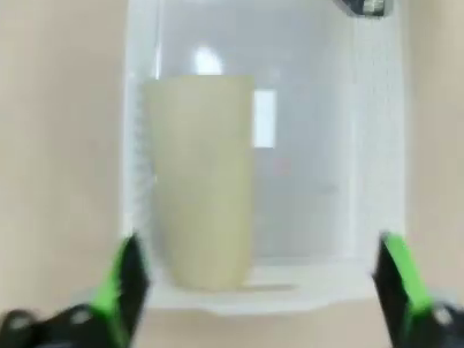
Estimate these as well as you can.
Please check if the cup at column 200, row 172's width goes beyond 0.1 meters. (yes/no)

no

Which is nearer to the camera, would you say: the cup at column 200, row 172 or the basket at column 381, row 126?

the cup

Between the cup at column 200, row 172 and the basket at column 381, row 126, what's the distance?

0.199 meters

